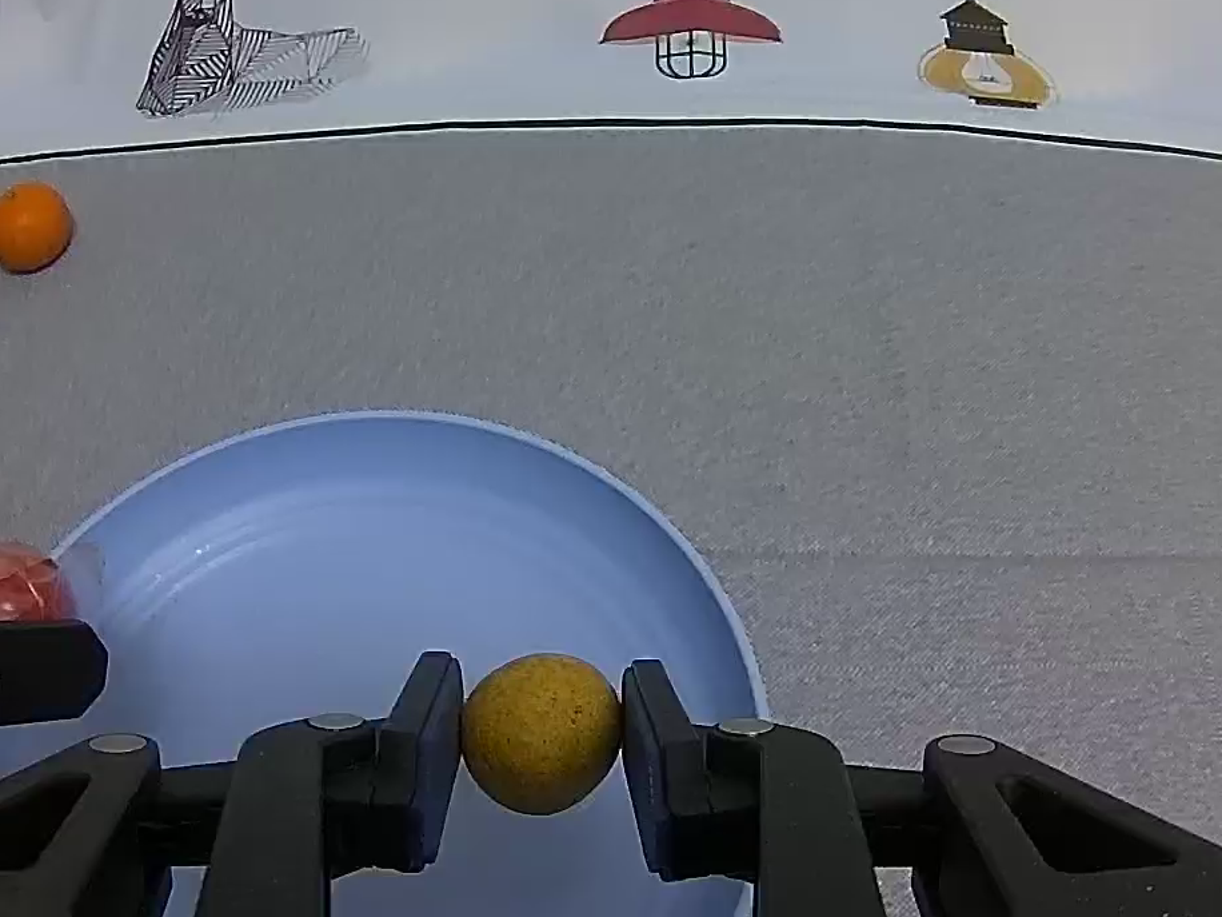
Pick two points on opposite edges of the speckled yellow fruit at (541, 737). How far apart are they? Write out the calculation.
Physical span ≈ 2.2 cm
Endpoints: (541, 654), (541, 814)
Apparent span = 814 - 654 = 160 px
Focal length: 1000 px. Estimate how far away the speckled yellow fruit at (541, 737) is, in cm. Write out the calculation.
Distance = focal length * physical span / apparent span = 1000 * 2.2 / 160 = 13.8 cm
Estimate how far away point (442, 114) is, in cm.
41.8
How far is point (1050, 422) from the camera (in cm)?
28.0
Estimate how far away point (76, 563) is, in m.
0.25
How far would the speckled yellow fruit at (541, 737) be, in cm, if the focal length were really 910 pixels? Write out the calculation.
Distance = focal length * physical span / apparent span = 910 * 2.2 / 160 = 12.5 cm
